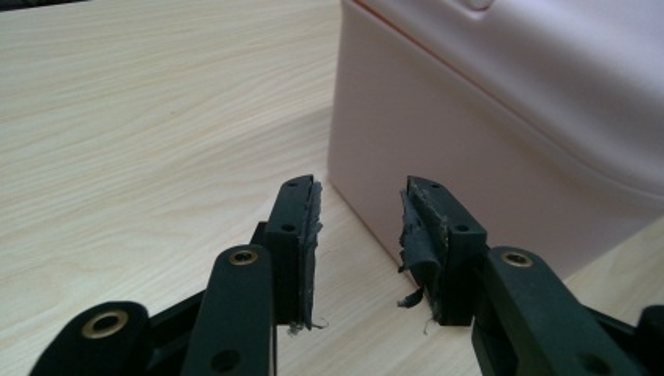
1. By what amount is the point at (54, 49) deeper than the point at (339, 292)?
Around 126 mm deeper.
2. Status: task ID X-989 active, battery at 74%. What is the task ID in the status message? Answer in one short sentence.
The task ID is X-989.
3. Which of the two, the pink box wall located at (501, 133) or the point at (140, 287), is further from the camera?
It's the point at (140, 287).
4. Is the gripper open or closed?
Open
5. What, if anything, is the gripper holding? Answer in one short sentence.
The gripper isn't holding anything.
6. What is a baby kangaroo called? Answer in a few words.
A joey
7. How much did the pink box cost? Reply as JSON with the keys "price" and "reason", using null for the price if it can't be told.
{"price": null, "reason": "The photo doesn't show what the box cost."}
